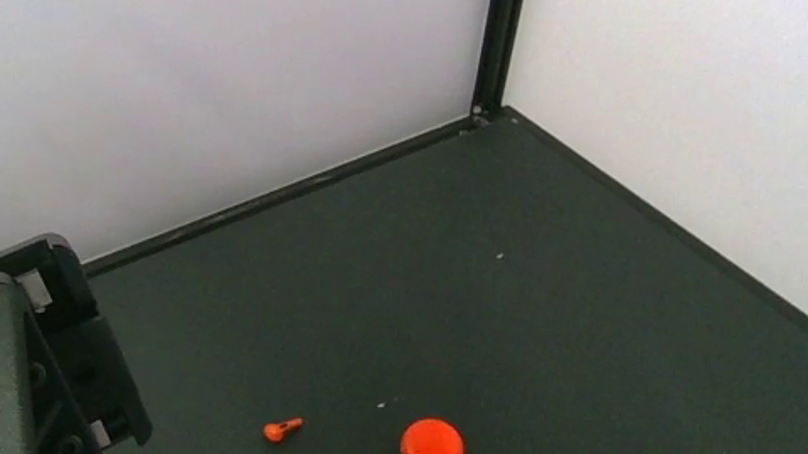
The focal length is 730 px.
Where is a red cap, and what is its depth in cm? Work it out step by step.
Location: (433, 444)
Endpoints: (401, 448), (463, 448)
Size in pixels = 463 - 401 = 62 px
True size ≈ 5.0 cm
Depth = focal length · true size / size in pixels = 730 · 5.0 / 62 = 58.9 cm
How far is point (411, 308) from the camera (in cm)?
70.8
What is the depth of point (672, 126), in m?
0.773
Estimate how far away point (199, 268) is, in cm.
75.4
